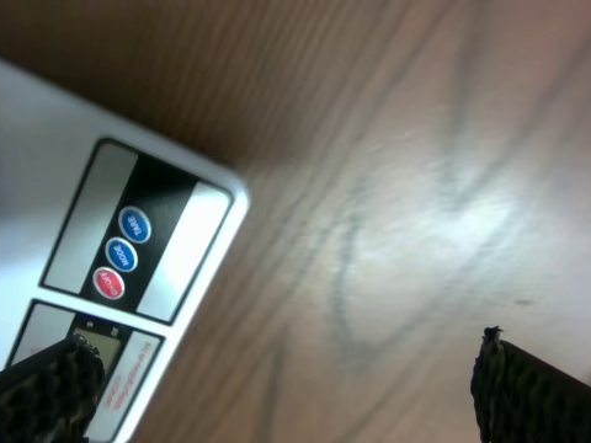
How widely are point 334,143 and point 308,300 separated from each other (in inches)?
3.06

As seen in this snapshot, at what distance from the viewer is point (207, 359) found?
201 mm

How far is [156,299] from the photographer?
0.17 metres

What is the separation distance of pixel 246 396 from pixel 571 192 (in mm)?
196

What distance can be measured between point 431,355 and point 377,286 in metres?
0.06

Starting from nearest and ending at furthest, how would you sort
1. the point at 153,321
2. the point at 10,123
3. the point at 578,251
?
the point at 10,123 → the point at 153,321 → the point at 578,251

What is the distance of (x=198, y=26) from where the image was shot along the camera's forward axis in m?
0.16

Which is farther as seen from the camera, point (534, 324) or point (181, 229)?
point (534, 324)

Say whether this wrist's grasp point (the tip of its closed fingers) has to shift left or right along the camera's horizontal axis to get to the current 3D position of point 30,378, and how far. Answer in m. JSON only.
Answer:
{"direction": "left", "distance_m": 0.047}

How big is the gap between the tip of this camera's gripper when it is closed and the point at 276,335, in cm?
11.0

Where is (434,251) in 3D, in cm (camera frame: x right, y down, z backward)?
(6.9, 1.5, -19.9)

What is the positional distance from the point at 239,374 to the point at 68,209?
116 mm

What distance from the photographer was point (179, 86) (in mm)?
162

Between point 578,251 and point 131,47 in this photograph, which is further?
point 578,251

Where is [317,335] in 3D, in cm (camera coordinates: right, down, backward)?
(1.1, 5.8, -20.5)

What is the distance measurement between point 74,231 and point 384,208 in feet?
0.44

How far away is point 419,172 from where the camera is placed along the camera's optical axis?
186 mm

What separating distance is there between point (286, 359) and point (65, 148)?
14.1 centimetres

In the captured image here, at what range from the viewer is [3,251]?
148 mm

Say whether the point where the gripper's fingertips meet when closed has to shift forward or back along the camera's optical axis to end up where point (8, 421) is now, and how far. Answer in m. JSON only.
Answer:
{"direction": "back", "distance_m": 0.027}

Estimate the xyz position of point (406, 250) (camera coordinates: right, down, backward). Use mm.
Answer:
(55, 14, -197)

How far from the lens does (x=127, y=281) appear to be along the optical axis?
0.17m

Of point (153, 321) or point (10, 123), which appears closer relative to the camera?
point (10, 123)

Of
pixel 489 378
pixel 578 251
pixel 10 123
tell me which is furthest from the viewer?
pixel 578 251

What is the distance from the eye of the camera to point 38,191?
145 mm

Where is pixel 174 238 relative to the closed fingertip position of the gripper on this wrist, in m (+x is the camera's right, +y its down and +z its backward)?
(-0.047, -0.027, -0.067)

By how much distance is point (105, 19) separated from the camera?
5.93 inches
